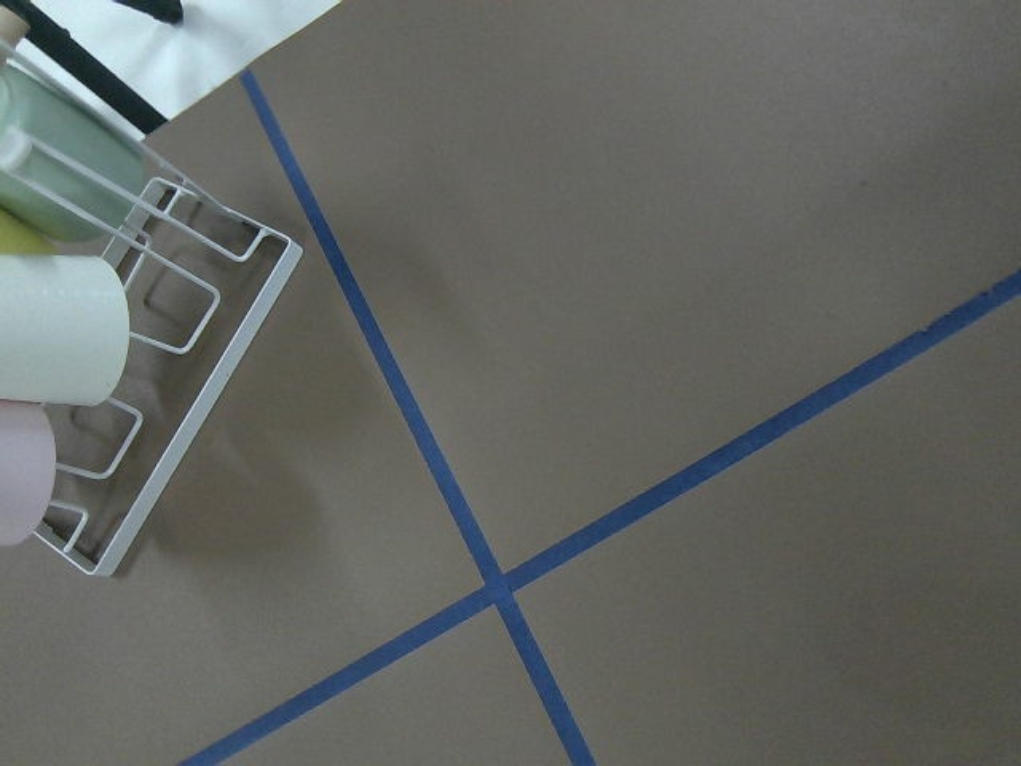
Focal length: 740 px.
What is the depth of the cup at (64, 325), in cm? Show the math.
Actual span ≈ 7.0 cm
Edges: (64, 256), (64, 402)
Span in the image = 402 - 256 = 146 px
Depth = focal length · actual span / span in the image = 740 · 7.0 / 146 = 35.5 cm
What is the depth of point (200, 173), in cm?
49.9
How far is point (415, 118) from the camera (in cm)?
45.9
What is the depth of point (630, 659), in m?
0.341
